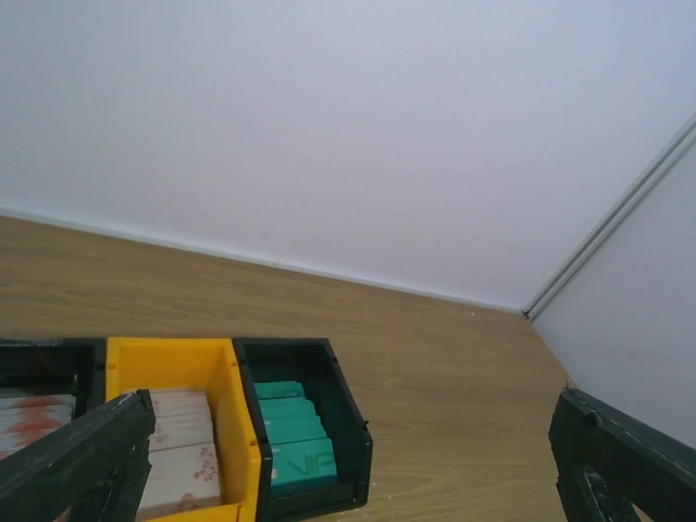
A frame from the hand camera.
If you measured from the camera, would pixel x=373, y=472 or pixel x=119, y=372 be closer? pixel x=119, y=372
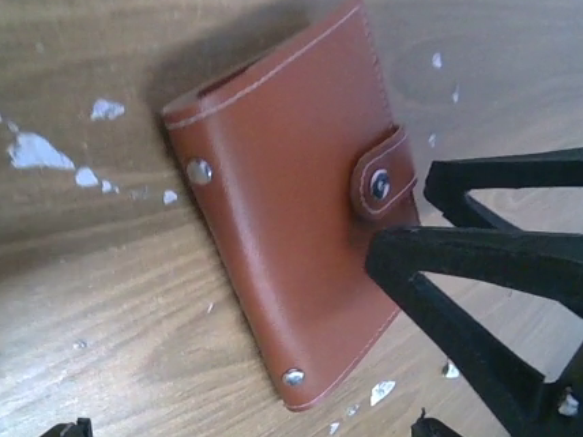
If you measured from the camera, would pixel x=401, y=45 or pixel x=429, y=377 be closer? pixel x=401, y=45
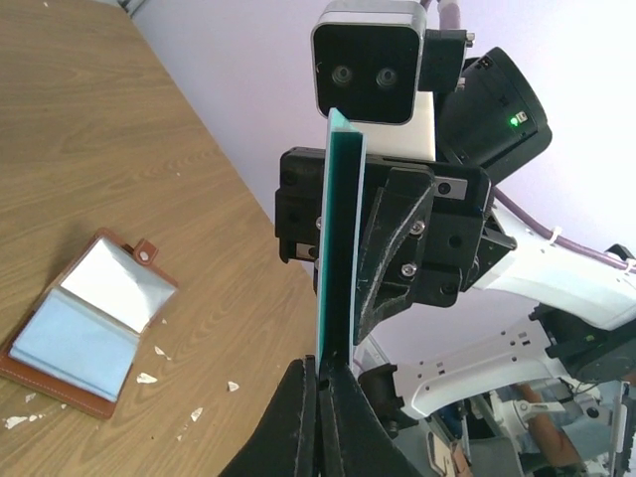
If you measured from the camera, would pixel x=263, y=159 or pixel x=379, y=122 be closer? pixel x=379, y=122
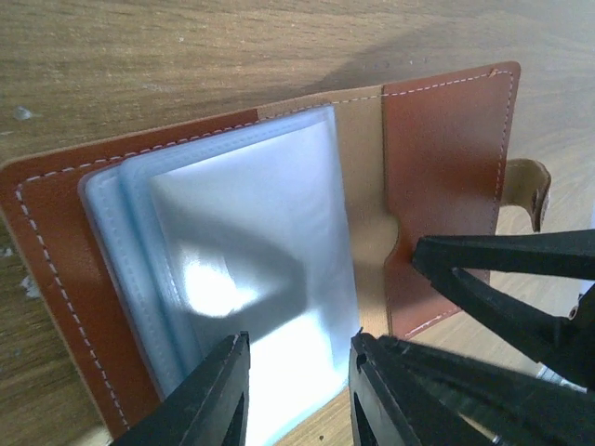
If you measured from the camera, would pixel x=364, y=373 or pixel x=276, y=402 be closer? pixel x=364, y=373
